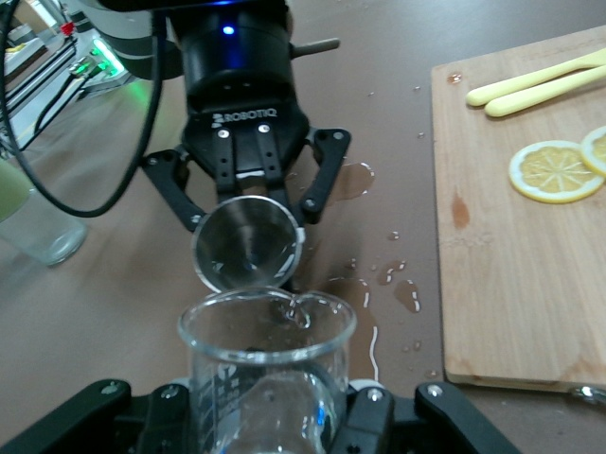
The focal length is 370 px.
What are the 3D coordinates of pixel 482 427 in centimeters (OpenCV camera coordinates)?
(4.3, 4.9, 8.9)

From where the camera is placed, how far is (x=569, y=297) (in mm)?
208

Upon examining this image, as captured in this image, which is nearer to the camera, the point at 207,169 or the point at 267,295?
the point at 267,295

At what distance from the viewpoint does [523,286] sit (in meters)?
0.22

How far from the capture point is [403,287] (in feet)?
0.89

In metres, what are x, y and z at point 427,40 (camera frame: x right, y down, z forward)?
(0.161, -0.249, 0.480)

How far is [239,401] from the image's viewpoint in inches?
3.95

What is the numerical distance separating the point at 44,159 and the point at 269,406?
843mm

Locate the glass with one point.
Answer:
[266, 368]

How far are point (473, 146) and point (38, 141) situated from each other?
0.92 m

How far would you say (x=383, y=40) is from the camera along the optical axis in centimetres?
52.3

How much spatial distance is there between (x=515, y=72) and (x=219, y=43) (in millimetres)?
283

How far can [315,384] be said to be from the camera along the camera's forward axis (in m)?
0.11

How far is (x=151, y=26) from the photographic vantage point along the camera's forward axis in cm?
21.5

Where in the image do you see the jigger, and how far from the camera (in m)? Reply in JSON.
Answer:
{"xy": [249, 251], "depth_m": 0.195}

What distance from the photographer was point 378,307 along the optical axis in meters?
0.27

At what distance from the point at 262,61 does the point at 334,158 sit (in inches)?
2.86

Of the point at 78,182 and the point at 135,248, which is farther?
the point at 78,182

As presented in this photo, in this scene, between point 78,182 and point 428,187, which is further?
point 78,182
